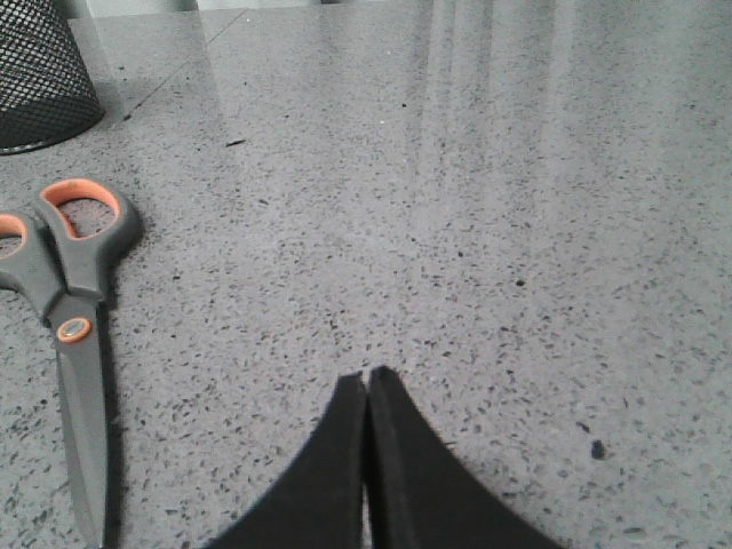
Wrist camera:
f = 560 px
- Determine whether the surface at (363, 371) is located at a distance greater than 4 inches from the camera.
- Yes
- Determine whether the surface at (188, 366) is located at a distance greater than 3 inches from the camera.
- Yes
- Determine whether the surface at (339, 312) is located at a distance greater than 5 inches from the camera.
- Yes
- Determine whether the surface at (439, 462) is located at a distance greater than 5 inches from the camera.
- No
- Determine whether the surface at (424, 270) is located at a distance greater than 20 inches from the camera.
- No
